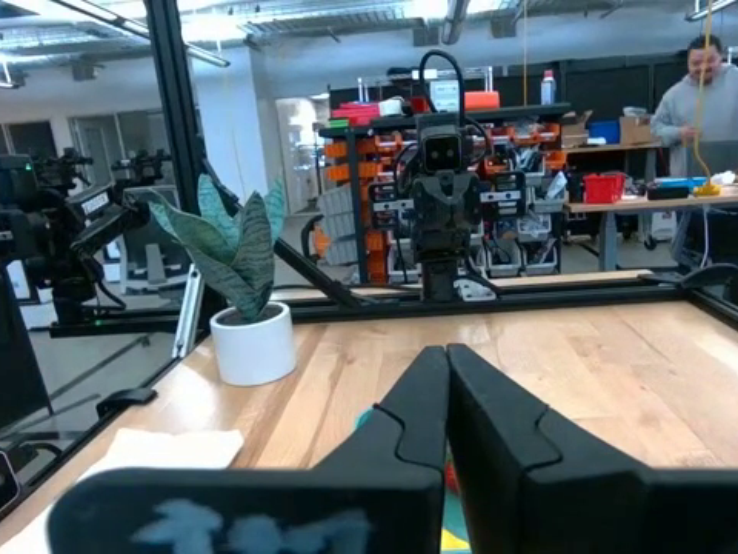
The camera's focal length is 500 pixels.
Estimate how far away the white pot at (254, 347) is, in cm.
57.1
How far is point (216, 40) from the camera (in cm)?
477.2
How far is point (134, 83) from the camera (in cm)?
478.7
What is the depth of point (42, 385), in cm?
237.6
